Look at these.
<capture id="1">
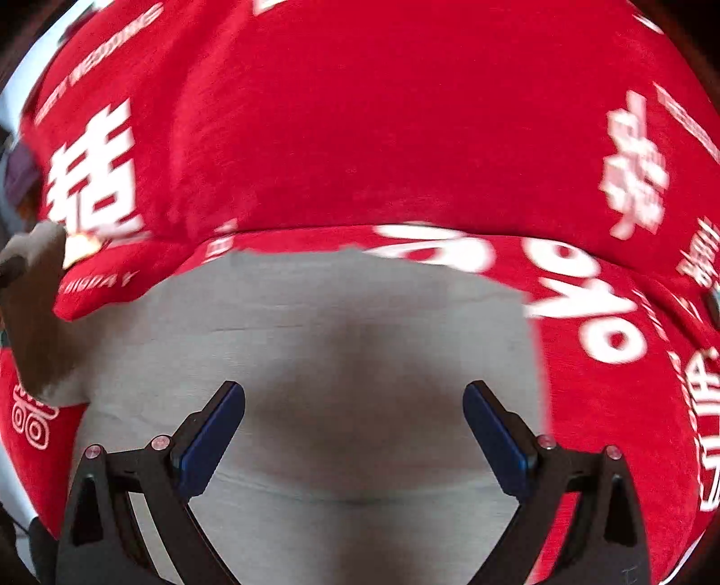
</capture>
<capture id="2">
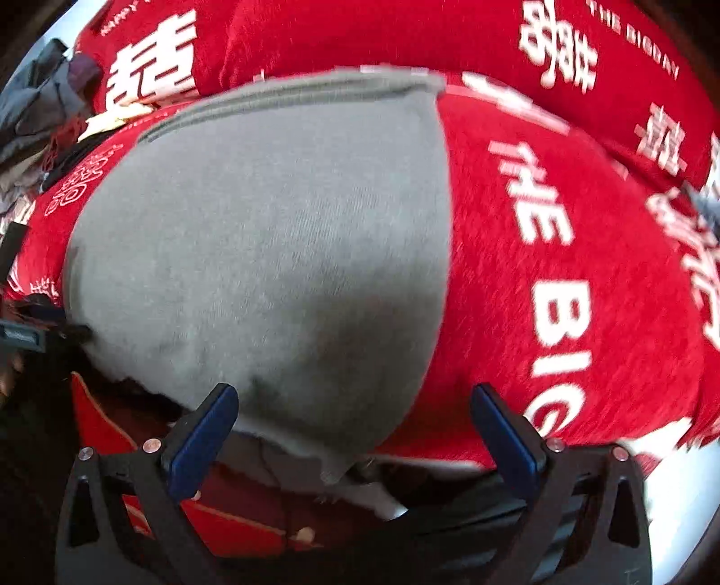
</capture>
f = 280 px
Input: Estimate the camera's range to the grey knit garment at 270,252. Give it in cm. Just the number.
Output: 13.9
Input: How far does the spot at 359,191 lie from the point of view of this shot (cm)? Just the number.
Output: 15.1
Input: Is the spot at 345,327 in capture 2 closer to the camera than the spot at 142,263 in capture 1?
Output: Yes.
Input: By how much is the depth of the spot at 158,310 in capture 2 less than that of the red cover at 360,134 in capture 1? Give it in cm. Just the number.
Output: 9.9
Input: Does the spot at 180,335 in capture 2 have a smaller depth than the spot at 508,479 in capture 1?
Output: No.
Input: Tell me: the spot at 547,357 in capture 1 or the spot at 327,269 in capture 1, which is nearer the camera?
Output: spot at 547,357 in capture 1
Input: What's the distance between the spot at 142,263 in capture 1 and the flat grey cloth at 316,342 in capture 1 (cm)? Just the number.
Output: 33.6
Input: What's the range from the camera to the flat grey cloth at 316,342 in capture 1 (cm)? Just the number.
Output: 20.2
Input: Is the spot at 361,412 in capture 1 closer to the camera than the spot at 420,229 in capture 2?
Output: No.
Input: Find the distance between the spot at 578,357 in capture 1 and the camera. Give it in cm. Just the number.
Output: 17.9
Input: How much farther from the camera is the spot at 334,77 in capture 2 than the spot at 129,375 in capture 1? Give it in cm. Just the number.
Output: 3.2
